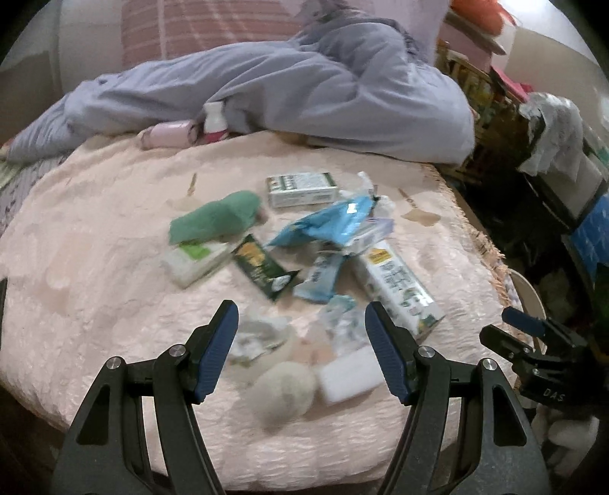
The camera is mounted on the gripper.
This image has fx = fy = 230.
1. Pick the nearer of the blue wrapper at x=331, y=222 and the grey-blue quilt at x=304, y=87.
the blue wrapper
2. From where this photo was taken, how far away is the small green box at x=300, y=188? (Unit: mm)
341 millimeters
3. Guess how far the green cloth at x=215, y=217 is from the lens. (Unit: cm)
27.6 centimeters
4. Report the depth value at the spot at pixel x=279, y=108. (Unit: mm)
383 millimeters
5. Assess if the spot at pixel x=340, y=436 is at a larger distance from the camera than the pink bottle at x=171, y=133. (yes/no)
no
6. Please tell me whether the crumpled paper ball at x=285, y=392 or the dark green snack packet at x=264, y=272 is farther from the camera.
the dark green snack packet
